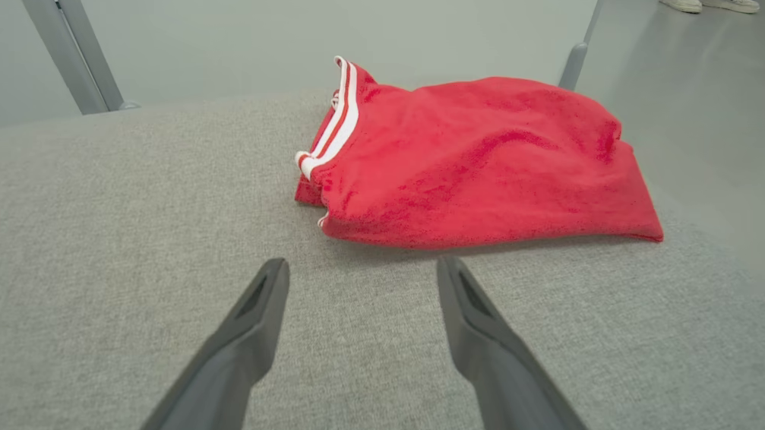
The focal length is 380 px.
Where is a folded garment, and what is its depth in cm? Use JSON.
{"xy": [470, 162], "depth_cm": 21.0}
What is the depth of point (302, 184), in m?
0.222
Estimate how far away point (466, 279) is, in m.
0.093
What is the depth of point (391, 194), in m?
0.185
